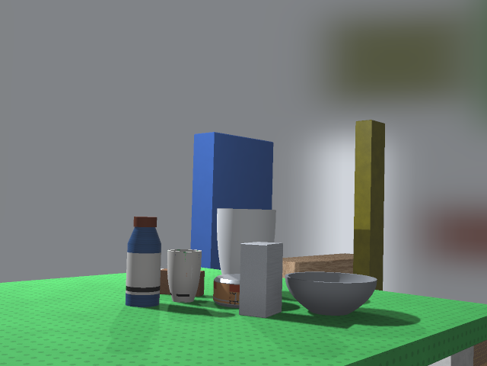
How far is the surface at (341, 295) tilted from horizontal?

64°

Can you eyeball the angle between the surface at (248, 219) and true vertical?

1°

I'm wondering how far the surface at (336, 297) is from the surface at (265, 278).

0.086 metres

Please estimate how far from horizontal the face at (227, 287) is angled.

90°

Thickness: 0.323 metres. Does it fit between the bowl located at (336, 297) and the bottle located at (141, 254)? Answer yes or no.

no

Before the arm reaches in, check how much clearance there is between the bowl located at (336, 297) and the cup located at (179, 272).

0.119 metres

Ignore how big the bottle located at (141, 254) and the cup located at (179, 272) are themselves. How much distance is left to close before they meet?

0.015 metres

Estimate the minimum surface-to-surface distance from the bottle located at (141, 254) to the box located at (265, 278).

0.116 metres

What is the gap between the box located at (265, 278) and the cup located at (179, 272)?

0.087 metres

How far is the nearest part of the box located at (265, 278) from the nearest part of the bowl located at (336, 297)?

0.005 metres

